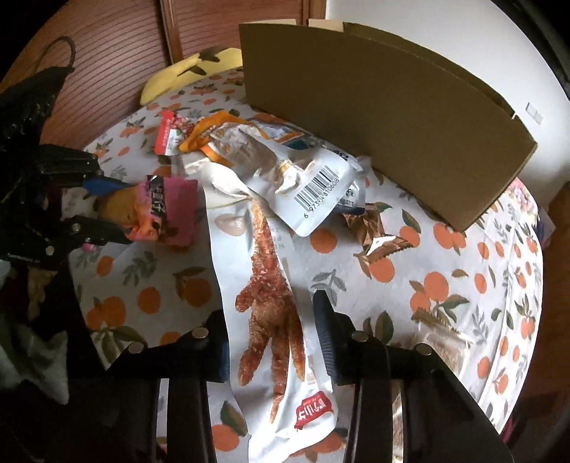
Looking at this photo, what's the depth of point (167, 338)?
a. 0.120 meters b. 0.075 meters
a. 0.120 meters
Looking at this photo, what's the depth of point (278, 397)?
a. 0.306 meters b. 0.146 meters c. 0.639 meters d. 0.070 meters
d. 0.070 meters
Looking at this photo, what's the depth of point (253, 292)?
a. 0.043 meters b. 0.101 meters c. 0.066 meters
b. 0.101 meters
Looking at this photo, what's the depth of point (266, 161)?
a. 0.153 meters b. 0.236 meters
a. 0.153 meters
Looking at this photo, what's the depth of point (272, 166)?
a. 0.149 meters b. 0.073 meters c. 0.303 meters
a. 0.149 meters
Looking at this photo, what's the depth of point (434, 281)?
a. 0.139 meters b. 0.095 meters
a. 0.139 meters
